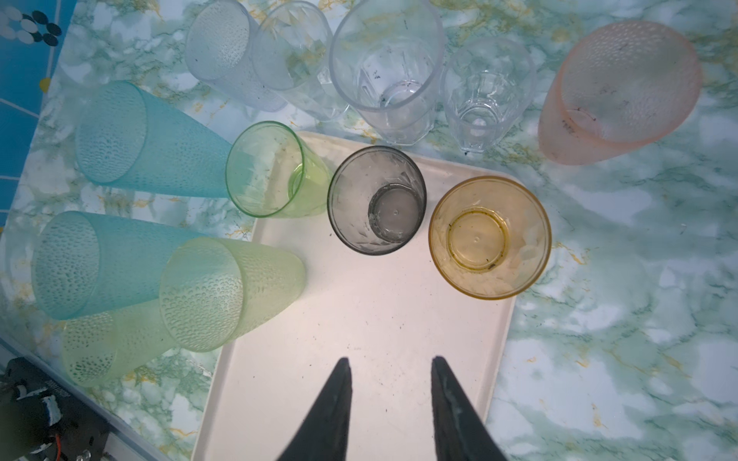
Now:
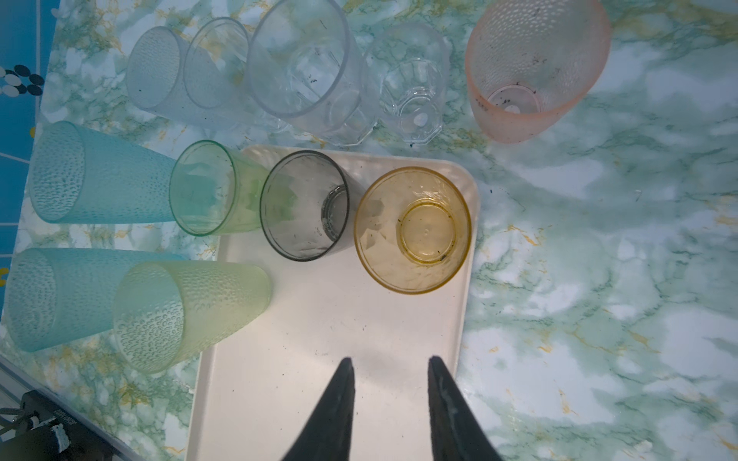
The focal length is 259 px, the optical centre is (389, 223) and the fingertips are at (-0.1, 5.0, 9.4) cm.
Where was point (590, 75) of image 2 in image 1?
[674, 113]
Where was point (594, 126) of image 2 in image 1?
[648, 159]
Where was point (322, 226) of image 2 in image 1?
[368, 221]
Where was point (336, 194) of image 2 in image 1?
[385, 192]
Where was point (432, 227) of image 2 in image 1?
[482, 235]
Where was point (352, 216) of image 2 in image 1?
[429, 216]
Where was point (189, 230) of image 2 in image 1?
[244, 209]
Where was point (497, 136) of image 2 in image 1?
[562, 157]
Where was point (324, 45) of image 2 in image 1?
[399, 44]
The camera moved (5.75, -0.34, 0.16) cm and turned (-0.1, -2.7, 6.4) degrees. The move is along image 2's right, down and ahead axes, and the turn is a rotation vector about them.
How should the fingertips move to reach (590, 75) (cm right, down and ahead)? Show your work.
Match in image 1: (674, 113)
Lens distortion: small
With the camera's turn undone = (674, 113) rotated by (0.1, 2.7, -6.4) degrees = (687, 73)
Disparity in x = 687 - 590 = 97 px
Pixels from centre = 687 - 389 = 298 px
Depth = (focal length · move right - pixels from centre · move ahead) / disparity = (259 · 5.75 - 298 · 0.16) / 97 = (1489.25 - 47.68) / 97 = 1441.57 / 97 = 14.9 cm
Right of the camera ≈ 11.6 cm
Down from the camera ≈ -8.1 cm
Offset = (right, down, depth) - fingertips = (11.6, -8.1, 14.9) - (-0.1, 5.0, 9.4) = (11.7, -13.1, 5.5) cm
Between the fingers? no
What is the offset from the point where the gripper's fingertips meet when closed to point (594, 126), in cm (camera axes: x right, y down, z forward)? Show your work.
Match in image 1: (648, 159)
Lens distortion: small
With the camera's turn undone = (648, 159) rotated by (0.1, 2.7, -6.4) degrees = (664, 125)
Disparity in x = 664 - 594 = 70 px
Pixels from centre = 664 - 389 = 275 px
Depth = (focal length · move right - pixels from centre · move ahead) / disparity = (259 · 5.75 - 275 · 0.16) / 70 = (1489.25 - 44) / 70 = 1445.25 / 70 = 20.6 cm
Right of the camera ≈ 16.3 cm
Down from the camera ≈ -7.3 cm
Offset = (right, down, depth) - fingertips = (16.3, -7.3, 20.6) - (-0.1, 5.0, 9.4) = (16.4, -12.3, 11.2) cm
Between the fingers? no
